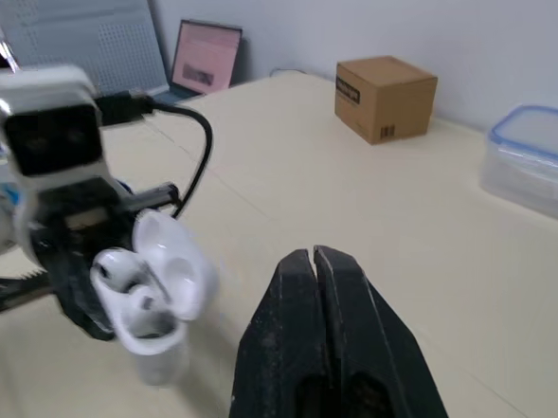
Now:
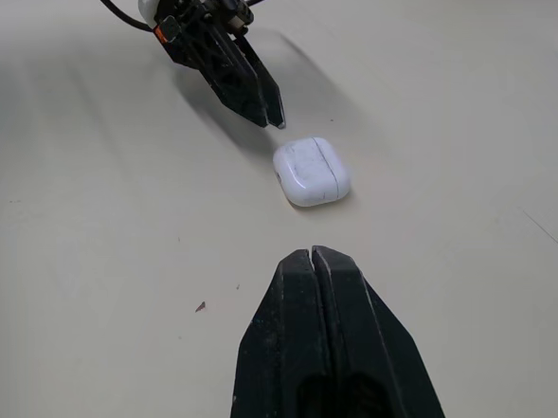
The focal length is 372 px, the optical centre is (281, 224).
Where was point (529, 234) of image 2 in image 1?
[492, 399]
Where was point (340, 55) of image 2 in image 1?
[289, 248]
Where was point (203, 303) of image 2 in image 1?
out of view
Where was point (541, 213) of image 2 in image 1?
[497, 372]
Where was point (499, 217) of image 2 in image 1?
[461, 387]
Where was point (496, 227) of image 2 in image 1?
[461, 400]
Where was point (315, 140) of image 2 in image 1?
hidden
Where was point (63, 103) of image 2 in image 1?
[47, 359]
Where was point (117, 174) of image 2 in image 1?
out of view
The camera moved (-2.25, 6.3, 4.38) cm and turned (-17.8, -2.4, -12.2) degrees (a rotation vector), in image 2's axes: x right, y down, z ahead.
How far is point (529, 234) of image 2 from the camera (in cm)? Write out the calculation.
Same point in image 1: (492, 399)
Lens distortion: small
Corrected for the turn = (492, 399) rotated by (17.8, 2.4, 12.2) degrees = (463, 313)
Shift in y = 313 - 234 = 79 px
Pixels from centre = 313 - 224 = 89 px
Depth = (focal length · move down - pixels from centre · move ahead) / shift = (372 · 6.3 - 89 · 4.38) / 79 = (2343.6 - 389.82) / 79 = 1953.78 / 79 = 24.7 cm
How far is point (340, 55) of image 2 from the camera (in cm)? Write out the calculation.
Same point in image 1: (289, 248)
Lens distortion: small
Corrected for the turn = (289, 248) rotated by (17.8, 2.4, 12.2) degrees = (312, 134)
Shift in y = 134 - 55 = 79 px
Pixels from centre = 134 - 224 = -90 px
Depth = (focal length · move down - pixels from centre · move ahead) / shift = (372 · 6.3 - (-90) · 4.38) / 79 = (2343.6 - (-394.2)) / 79 = 2737.8 / 79 = 34.7 cm
